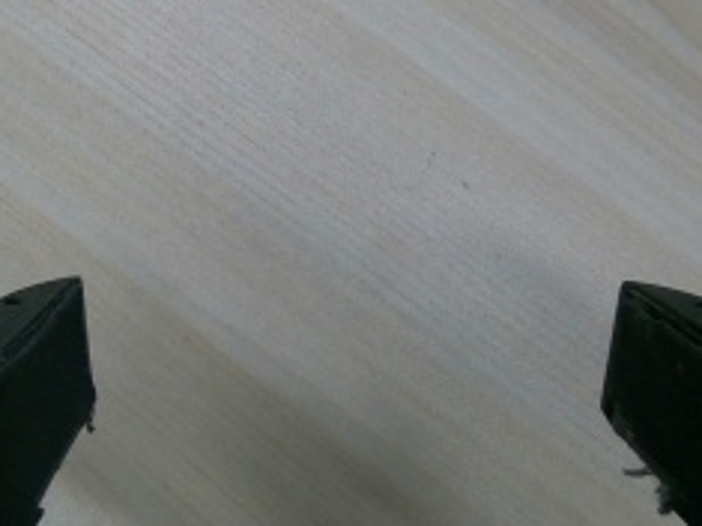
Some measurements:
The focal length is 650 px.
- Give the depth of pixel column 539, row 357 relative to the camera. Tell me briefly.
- Pixel column 539, row 357 has a depth from the camera of 14.4 cm.
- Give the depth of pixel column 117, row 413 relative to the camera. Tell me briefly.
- Pixel column 117, row 413 has a depth from the camera of 12.7 cm.
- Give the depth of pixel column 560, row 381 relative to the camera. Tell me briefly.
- Pixel column 560, row 381 has a depth from the camera of 14.3 cm.
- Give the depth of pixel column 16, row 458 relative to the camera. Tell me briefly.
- Pixel column 16, row 458 has a depth from the camera of 7.1 cm.
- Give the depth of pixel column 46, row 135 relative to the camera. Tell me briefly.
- Pixel column 46, row 135 has a depth from the camera of 13.7 cm.
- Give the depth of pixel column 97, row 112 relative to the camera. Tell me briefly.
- Pixel column 97, row 112 has a depth from the camera of 14.1 cm.
